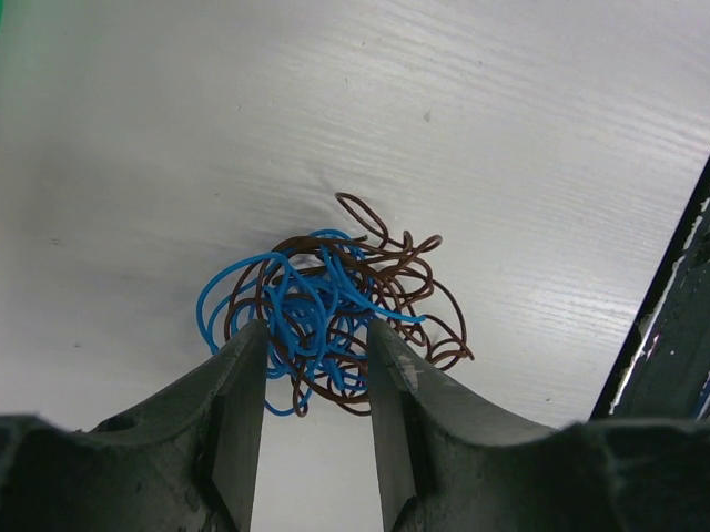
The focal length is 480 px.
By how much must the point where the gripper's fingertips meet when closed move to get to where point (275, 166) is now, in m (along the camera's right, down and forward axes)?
(-0.020, -0.059, 0.041)

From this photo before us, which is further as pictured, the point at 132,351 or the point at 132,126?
the point at 132,351

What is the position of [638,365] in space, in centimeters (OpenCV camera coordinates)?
(15.7, 5.5, 27.6)

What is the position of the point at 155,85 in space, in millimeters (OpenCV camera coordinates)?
(-73, -66, 169)

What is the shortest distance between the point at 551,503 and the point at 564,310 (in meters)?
0.232

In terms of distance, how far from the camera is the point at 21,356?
7.17 inches

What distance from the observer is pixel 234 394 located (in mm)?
88

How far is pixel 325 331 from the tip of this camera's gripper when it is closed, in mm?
25

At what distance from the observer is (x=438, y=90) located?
200mm

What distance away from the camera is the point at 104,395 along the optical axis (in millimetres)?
196

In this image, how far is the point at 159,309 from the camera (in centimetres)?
19.2

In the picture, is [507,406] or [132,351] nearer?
[132,351]

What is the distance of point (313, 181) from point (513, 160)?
91 mm

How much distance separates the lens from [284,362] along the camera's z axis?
17.9 cm

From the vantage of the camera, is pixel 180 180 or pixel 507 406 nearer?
pixel 180 180

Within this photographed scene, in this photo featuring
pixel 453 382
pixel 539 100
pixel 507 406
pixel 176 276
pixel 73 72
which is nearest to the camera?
pixel 453 382

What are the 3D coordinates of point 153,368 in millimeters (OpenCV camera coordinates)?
(-86, 44, 199)

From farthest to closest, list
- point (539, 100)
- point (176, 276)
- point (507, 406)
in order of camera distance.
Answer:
point (507, 406)
point (539, 100)
point (176, 276)

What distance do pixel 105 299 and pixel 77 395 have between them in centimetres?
4.5

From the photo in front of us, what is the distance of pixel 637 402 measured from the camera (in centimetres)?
28.4

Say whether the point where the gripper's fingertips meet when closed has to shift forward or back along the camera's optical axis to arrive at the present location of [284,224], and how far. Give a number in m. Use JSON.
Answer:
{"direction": "forward", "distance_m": 0.048}

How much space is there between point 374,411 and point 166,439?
0.234 ft

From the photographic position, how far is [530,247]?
23.5 centimetres

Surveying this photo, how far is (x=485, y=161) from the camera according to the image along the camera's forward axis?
215 millimetres

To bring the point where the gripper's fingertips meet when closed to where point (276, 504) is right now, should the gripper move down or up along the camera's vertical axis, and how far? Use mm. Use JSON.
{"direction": "down", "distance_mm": 101}

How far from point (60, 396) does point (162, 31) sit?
5.93 inches

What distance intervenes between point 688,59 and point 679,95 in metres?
0.016
